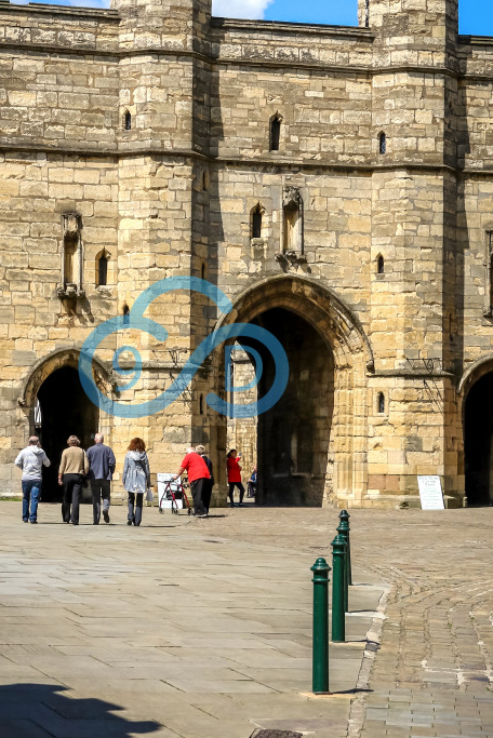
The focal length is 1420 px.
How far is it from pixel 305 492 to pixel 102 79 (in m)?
10.5

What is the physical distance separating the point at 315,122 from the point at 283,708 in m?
23.5

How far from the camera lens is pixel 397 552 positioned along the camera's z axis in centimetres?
1957

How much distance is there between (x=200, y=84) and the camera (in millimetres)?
29756

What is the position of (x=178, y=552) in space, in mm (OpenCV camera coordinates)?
(-857, 2329, 18018)

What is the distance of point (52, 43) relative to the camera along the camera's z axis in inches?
1153

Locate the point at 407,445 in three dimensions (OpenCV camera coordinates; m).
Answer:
(3.41, 1.63, 30.43)

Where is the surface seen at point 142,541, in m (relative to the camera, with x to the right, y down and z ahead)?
(-1.42, 2.36, 19.35)

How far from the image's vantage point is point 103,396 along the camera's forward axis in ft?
96.8

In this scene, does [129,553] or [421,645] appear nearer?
[421,645]

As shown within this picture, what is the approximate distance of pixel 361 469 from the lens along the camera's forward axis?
102 feet

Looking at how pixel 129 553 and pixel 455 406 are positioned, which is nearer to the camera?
pixel 129 553

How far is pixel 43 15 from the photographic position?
2934 centimetres

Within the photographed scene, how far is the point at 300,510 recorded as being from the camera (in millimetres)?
29801

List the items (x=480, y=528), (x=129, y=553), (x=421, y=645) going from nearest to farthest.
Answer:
(x=421, y=645) < (x=129, y=553) < (x=480, y=528)

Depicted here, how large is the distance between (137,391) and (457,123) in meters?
9.41

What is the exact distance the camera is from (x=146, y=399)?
95.4ft

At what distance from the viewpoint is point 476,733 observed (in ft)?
26.4

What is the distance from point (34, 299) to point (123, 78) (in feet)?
16.4

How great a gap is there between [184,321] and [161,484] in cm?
342

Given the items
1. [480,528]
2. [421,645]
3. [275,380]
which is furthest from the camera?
[275,380]

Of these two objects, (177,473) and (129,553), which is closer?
(129,553)

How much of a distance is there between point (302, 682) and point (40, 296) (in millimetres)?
20625
